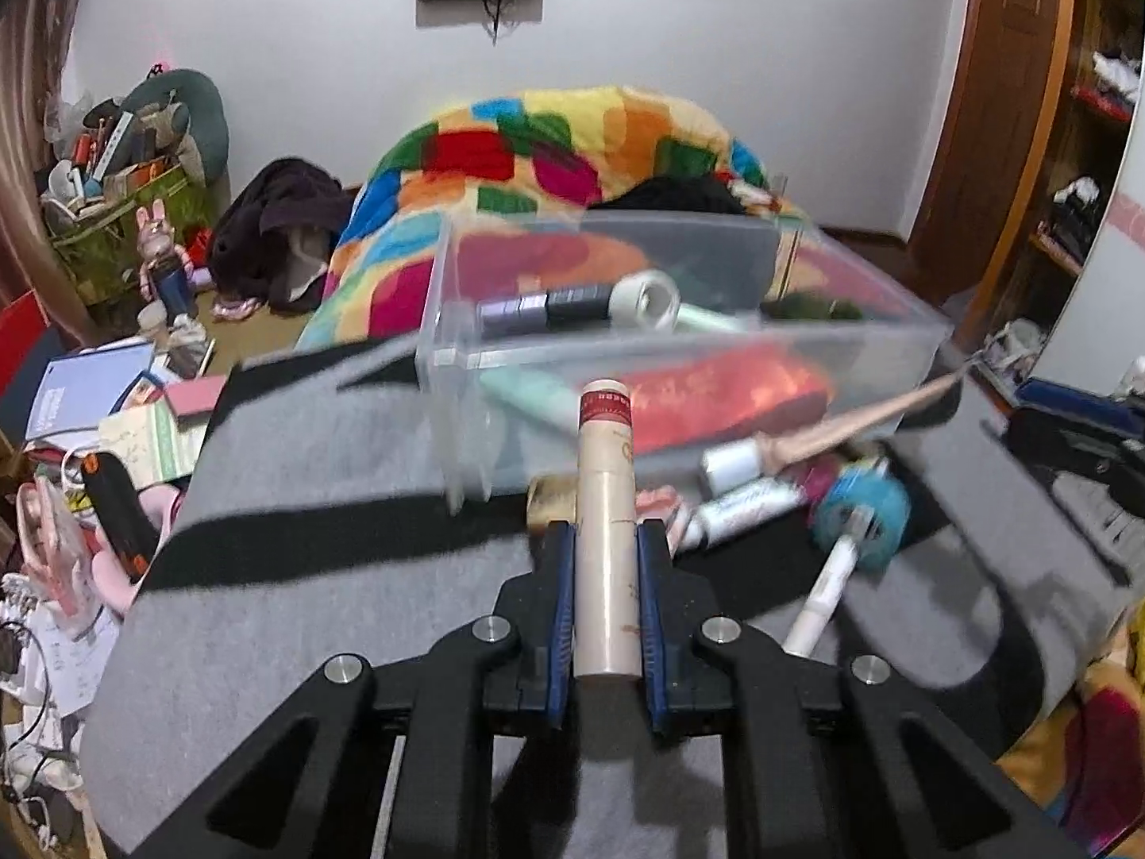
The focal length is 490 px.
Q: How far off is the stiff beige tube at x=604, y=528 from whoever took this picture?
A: 11.3 centimetres
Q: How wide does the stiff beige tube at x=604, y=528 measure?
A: 1.4 centimetres
